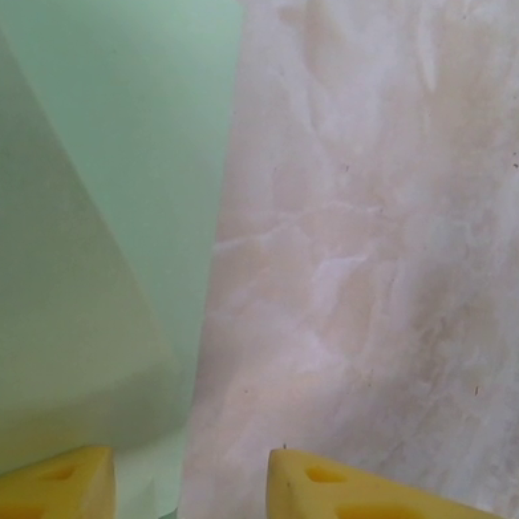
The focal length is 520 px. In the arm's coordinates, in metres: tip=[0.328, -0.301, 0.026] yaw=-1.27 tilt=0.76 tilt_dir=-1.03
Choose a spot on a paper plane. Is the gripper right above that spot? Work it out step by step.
Paper plane: at (36, 224)
Where the gripper would land: (157, 449)
Error right in the image ≈ -0.021 m
Error up in the image ≈ 0.046 m
Image right, in the arm's axes = (cos(yaw), sin(yaw)) = (cos(-1.27), sin(-1.27)) = (0.296, -0.955)
Image up, in the arm's axes = (-sin(yaw), cos(yaw)) = (0.955, 0.296)
Move = error right × image right + error up × image up = -0.021 × (0.296, -0.955) + 0.046 × (0.955, 0.296) = (0.038, 0.034) m
New position = tip + move = (0.328, -0.301) + (0.038, 0.034) = (0.366, -0.267) m
Distance to move = √(0.038² + 0.034²) = 0.051 m
Lined up (within 0.02 m)? 0.051 ≥ 0.02, so no
